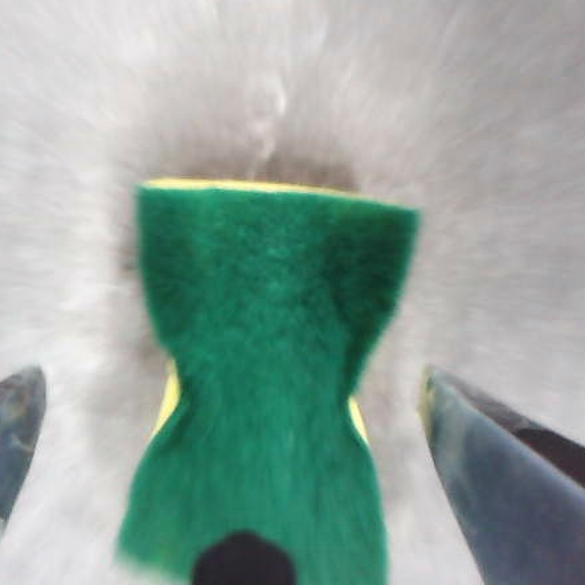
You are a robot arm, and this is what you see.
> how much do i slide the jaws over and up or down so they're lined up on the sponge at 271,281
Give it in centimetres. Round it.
right by 1 cm and up by 2 cm
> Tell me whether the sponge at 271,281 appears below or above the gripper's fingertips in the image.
above
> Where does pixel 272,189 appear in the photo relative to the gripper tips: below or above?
above
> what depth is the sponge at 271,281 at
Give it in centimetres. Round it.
14 cm
